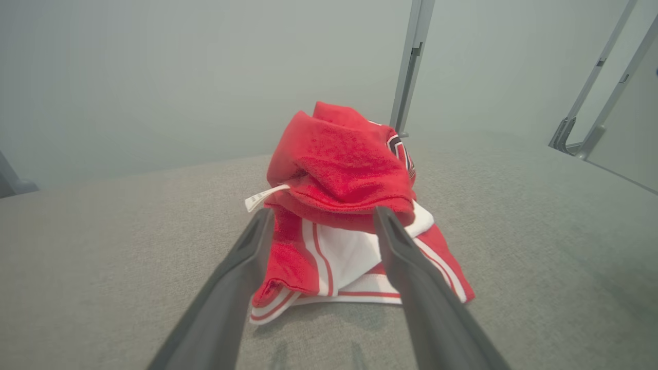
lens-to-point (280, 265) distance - 6.3 in
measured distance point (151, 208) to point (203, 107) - 14.4 in
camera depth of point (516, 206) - 12.2 in
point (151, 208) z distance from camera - 10.4 in
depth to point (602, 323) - 7.5 in
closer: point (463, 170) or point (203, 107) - point (463, 170)
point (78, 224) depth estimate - 9.4 in
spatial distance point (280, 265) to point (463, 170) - 12.5 in
